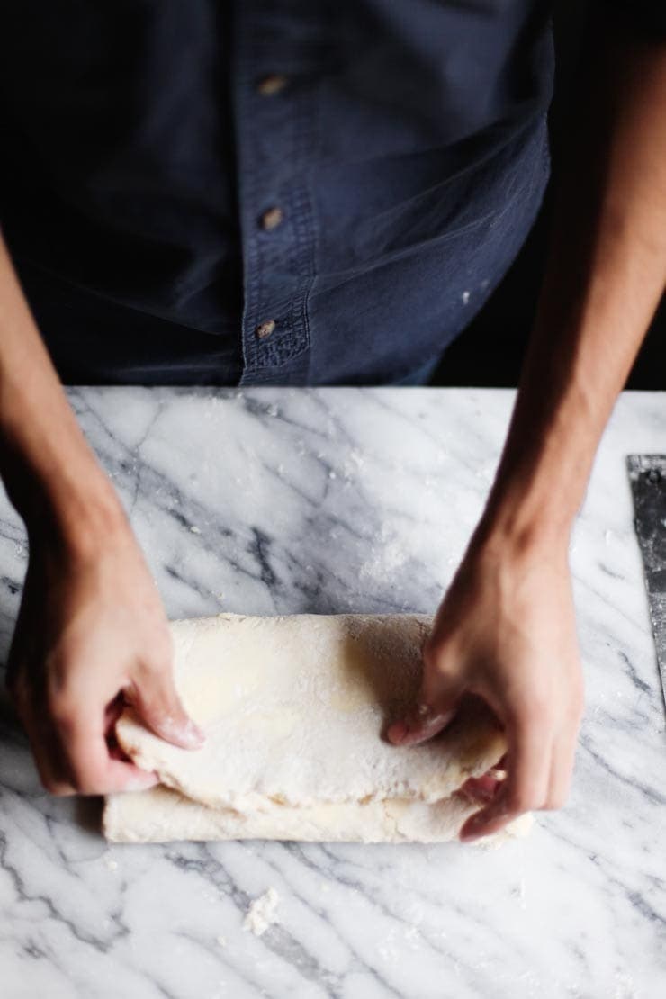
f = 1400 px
What depth would a depth sensor at the camera report for the folded dough? A rough figure will do.
=> 92 cm
